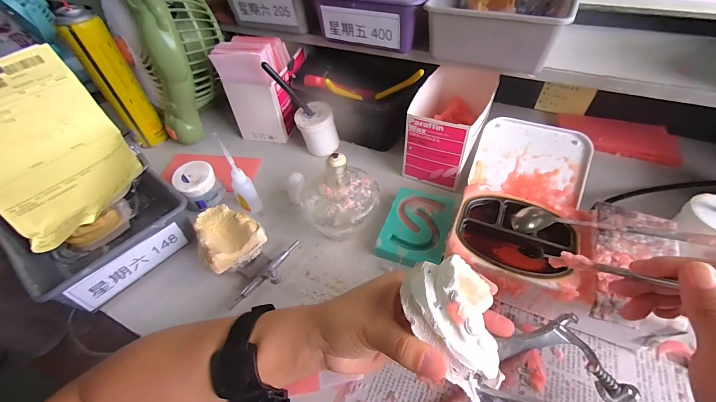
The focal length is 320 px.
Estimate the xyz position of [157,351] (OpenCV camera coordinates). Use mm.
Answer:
(-159, 119, 252)

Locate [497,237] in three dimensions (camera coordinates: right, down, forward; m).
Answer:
(0.147, 0.039, 0.336)

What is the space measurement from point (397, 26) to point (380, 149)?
17.4 centimetres

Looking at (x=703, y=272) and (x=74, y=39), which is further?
(x=74, y=39)

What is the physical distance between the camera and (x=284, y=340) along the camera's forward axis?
9.52 inches

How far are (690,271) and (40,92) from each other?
2.036 ft

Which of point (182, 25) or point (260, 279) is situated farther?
point (182, 25)

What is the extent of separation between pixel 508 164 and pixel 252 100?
380 mm

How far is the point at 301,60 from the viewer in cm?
55.4

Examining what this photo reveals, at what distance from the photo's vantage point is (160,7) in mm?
415

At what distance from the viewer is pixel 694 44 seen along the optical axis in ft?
1.287

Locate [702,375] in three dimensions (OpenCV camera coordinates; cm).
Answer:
(19.3, 9.8, 17.8)

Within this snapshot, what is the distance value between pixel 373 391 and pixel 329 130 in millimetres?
342

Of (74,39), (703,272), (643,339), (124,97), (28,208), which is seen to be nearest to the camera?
(703,272)

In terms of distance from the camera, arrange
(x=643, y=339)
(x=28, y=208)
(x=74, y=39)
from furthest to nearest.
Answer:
(x=74, y=39), (x=28, y=208), (x=643, y=339)

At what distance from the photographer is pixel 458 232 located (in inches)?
13.01

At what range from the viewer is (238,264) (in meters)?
0.360

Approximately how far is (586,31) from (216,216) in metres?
0.546

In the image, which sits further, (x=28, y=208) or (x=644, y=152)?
(x=644, y=152)

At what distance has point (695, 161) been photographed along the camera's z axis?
0.449 m

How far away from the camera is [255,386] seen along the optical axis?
235mm

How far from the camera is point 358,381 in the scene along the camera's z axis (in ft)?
0.948

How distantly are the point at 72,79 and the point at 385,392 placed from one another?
0.507m
